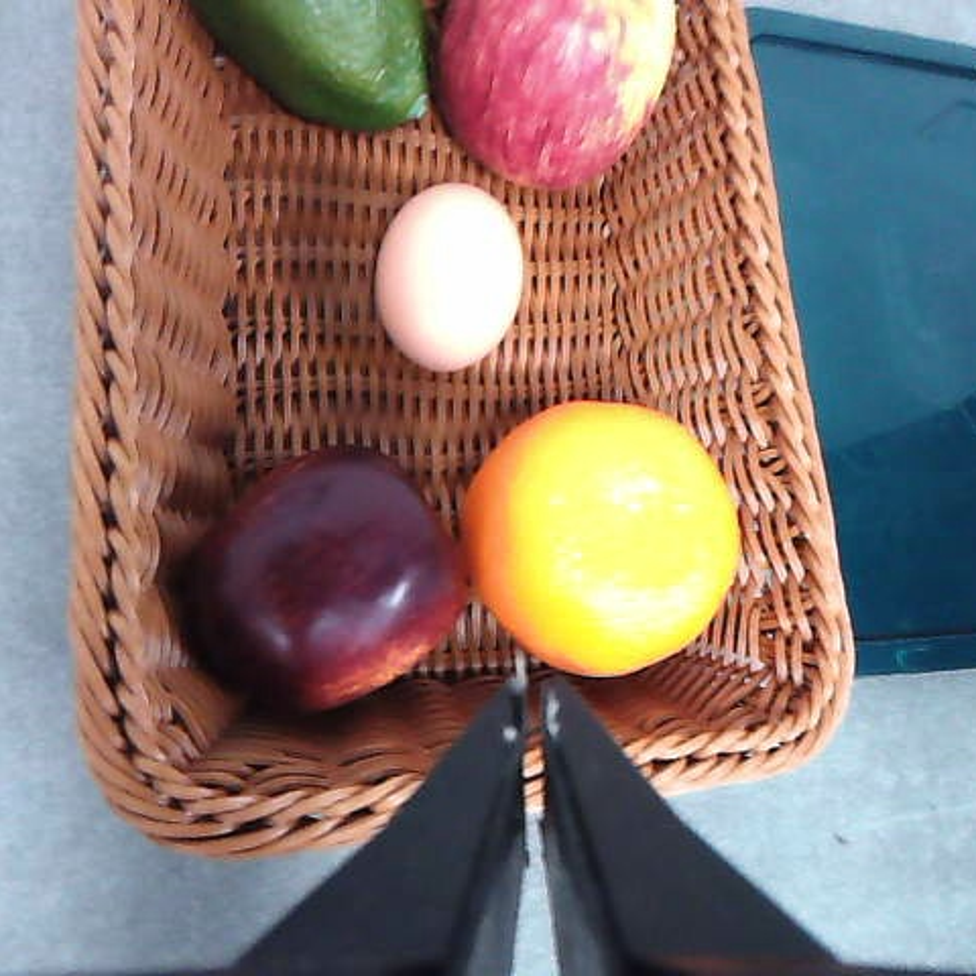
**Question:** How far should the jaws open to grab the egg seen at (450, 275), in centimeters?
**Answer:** Something like 4.4 centimeters.

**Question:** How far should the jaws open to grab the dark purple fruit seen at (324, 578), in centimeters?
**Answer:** Something like 6.5 centimeters.

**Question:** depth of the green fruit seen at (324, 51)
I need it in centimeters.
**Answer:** Roughly 26.7 centimeters from the viewpoint.

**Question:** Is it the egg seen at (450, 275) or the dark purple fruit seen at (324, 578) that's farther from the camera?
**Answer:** Farther: the egg

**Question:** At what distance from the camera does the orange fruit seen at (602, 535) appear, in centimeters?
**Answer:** The camera is 23.9 centimeters from the orange fruit seen at (602, 535).

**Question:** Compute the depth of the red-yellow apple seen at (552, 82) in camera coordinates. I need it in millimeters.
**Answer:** 267 millimeters or so.

